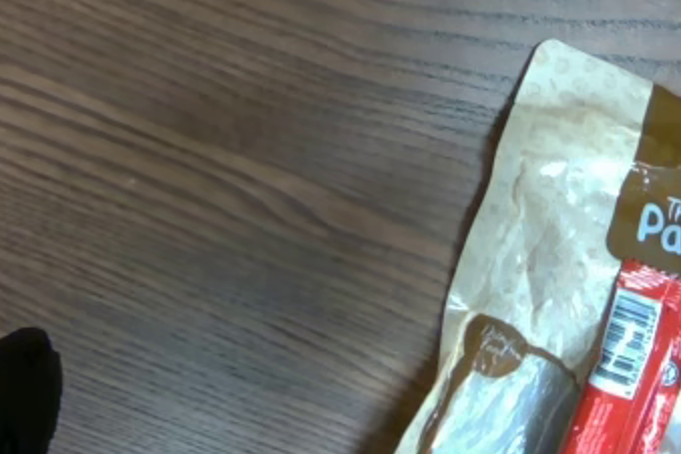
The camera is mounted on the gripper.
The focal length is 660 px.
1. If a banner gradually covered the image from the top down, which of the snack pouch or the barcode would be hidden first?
the snack pouch
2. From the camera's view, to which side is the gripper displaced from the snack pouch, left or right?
left
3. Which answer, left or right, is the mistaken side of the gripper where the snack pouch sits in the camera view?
left
